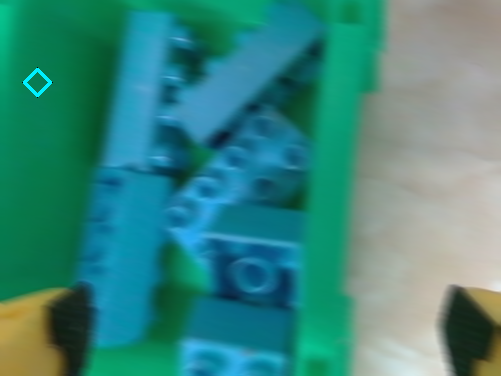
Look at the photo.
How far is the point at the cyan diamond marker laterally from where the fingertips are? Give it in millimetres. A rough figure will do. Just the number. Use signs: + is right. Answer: -77
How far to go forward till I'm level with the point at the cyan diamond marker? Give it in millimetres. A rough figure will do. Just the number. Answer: 83
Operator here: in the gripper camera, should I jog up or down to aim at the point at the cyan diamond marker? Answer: up
